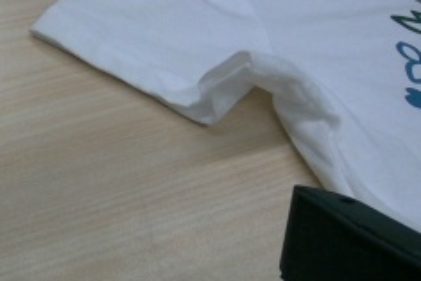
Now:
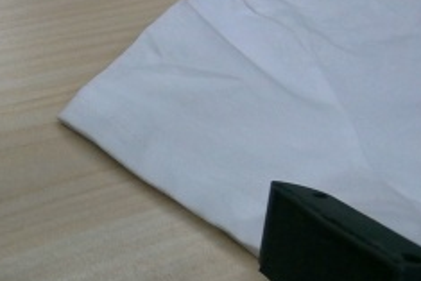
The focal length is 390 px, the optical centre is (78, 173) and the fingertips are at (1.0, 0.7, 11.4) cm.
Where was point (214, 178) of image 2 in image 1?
[151, 64]
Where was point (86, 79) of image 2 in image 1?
[53, 3]
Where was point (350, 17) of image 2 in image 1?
out of view
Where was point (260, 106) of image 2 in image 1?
[192, 17]
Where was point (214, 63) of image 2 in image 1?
out of view
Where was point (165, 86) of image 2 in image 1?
[115, 4]
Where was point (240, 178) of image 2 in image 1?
[172, 64]
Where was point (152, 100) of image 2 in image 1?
[105, 14]
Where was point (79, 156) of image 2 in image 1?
[46, 56]
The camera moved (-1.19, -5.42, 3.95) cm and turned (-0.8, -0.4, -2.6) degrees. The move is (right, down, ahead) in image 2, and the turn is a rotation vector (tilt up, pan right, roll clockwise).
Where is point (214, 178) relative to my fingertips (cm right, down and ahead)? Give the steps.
In image 1: (151, 64)
Lens distortion: small
Corrected for the turn = (151, 64) rotated by (0.8, 0.4, 2.6) degrees = (159, 61)
Parallax in y = 61 - 178 = -117 px
Pixels from centre = 61 - 173 = -112 px
Depth = (focal length * move down - pixels from centre * move ahead) / parallax = (390 * (-5.42) - (-112) * 3.95) / (-117) = (-2113.8 - (-442.4)) / (-117) = -1671.4 / (-117) = 14.3 cm
Right of the camera = (x - centre x) * depth / focal length = (214 - 78) * 14.3 / 390 = 5.0 cm
Down from the camera = (y - centre y) * depth / focal length = (178 - 173) * 14.3 / 390 = 0.2 cm
Offset = (right, down, depth) - fingertips = (5.0, 0.2, 14.3) - (1.0, 0.7, 11.4) = (4.0, -0.5, 2.9) cm
Is that point where the fingertips would close? no
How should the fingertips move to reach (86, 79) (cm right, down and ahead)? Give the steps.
In image 1: (53, 3)
Lens distortion: small
Corrected for the turn = (53, 3) rotated by (0.8, 0.4, 2.6) degrees = (63, -4)
Parallax in y = -4 - 79 = -83 px
Pixels from centre = -4 - 173 = -177 px
Depth = (focal length * move down - pixels from centre * move ahead) / parallax = (390 * (-5.42) - (-177) * 3.95) / (-83) = (-2113.8 - (-699.15)) / (-83) = -1414.65 / (-83) = 17.0 cm
Right of the camera = (x - centre x) * depth / focal length = (86 - 78) * 17.0 / 390 = 0.3 cm
Down from the camera = (y - centre y) * depth / focal length = (79 - 173) * 17.0 / 390 = -4.1 cm
Offset = (right, down, depth) - fingertips = (0.3, -4.1, 17.0) - (1.0, 0.7, 11.4) = (-0.7, -4.8, 5.6) cm
Is that point where the fingertips would close? no
